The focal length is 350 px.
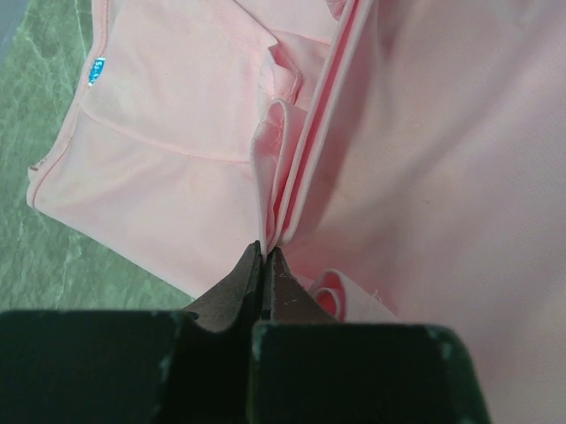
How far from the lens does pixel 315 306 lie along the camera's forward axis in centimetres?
8.4

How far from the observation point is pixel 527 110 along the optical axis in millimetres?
151

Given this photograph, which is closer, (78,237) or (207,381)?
(207,381)

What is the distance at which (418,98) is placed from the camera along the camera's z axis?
16.7 cm

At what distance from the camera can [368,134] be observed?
6.81 inches

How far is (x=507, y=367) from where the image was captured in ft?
0.516

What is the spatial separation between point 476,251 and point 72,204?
0.288 metres

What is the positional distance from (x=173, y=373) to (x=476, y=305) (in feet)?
0.538

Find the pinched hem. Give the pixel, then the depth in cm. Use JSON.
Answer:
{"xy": [281, 181], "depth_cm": 15.1}

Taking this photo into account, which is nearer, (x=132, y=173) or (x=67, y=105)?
(x=132, y=173)

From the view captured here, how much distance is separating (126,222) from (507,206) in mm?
239

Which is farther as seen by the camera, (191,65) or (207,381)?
(191,65)

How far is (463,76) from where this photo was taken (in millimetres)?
159

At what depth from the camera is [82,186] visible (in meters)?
0.274

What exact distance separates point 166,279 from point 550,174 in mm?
226

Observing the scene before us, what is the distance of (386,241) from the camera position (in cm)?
17.6

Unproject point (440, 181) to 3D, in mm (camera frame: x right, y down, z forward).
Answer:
(75, -15, 166)

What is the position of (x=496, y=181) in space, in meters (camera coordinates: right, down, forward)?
(0.097, -0.014, 0.157)
